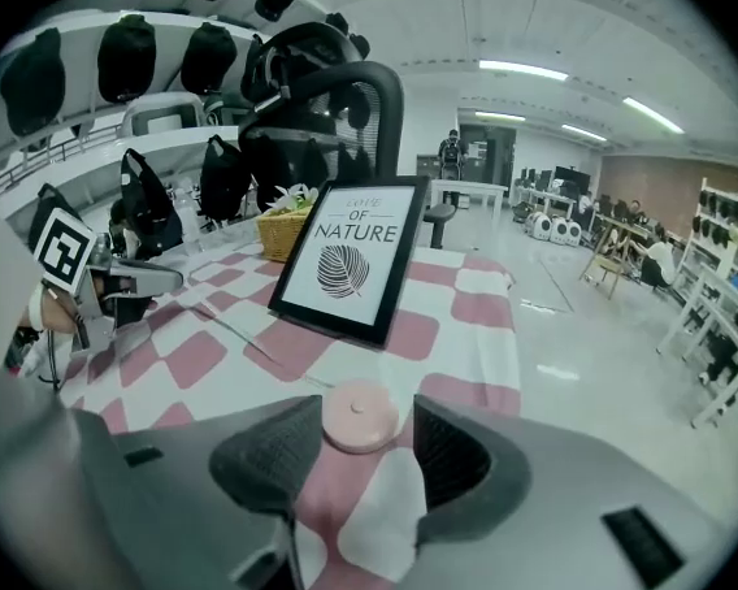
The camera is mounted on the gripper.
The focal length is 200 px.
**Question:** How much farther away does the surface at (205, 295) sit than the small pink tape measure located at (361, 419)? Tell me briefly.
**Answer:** Roughly 174 mm farther from the camera.

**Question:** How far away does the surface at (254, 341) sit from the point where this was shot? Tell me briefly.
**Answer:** 186 mm.

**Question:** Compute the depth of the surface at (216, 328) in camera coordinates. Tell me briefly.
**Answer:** Estimated at 205 mm.

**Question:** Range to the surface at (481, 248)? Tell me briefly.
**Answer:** About 2140 mm from the camera.

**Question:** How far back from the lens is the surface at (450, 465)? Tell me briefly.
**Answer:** The surface at (450, 465) sits about 66 mm away.

